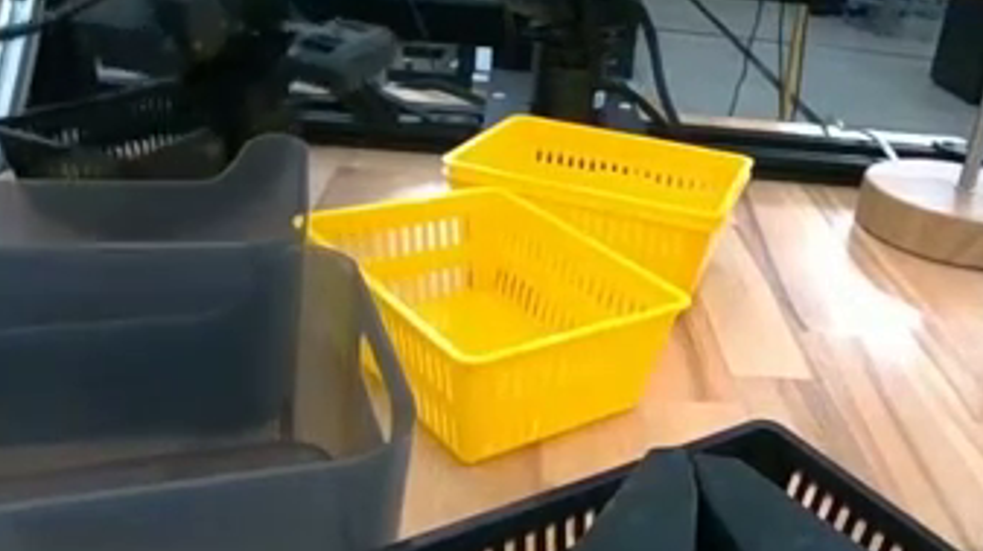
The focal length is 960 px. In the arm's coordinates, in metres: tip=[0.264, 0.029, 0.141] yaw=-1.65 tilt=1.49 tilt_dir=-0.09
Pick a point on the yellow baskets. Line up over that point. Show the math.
Yellow baskets: at (544, 272)
Spot straight below the gripper: below the picture
Error right in the picture ≈ -0.029 m
Error up in the picture ≈ 0.350 m
Picture right, in the arm's axes = (cos(yaw), sin(yaw)) = (cos(-1.65), sin(-1.65)) = (-0.079, -0.997)
Picture up, in the arm's axes = (-sin(yaw), cos(yaw)) = (0.997, -0.079)
Move = error right * picture right + error up * picture up = -0.029 * (-0.079, -0.997) + 0.350 * (0.997, -0.079) = (0.351, 0.001) m
Goal = tip + move = (0.264, 0.029) + (0.351, 0.001) = (0.615, 0.030) m
Length of the move = sqrt(0.351^2 + 0.001^2) = 0.351 m
Already lined up (within 0.02 m)? 0.351 >= 0.02, so no
